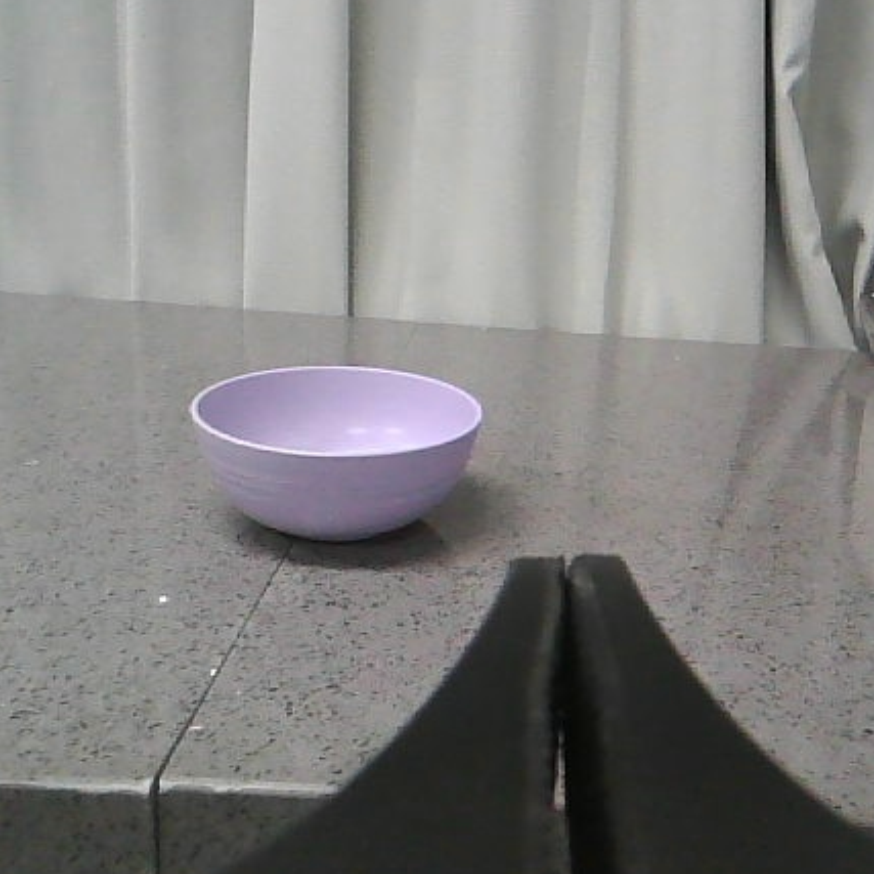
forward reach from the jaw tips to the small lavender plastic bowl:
28.5 cm
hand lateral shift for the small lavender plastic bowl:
11.0 cm left
